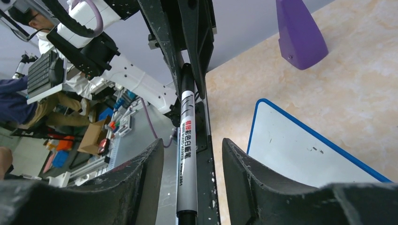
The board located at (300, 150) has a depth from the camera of thirty centimetres.
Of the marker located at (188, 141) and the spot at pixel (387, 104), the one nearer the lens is the marker located at (188, 141).
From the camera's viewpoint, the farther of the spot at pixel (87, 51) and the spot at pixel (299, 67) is the spot at pixel (299, 67).
